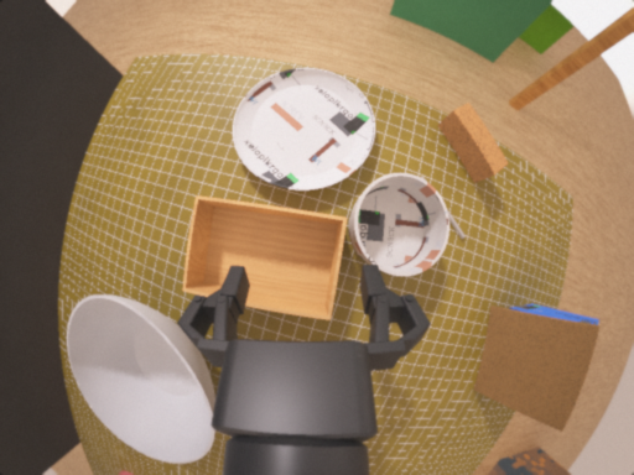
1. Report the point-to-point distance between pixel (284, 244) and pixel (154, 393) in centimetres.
23.7
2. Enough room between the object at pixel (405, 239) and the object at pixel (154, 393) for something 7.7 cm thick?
yep
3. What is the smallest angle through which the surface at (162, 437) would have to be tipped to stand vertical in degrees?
23
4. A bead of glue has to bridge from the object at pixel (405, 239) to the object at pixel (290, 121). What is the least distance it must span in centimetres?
2.0
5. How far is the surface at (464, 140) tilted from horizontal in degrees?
89
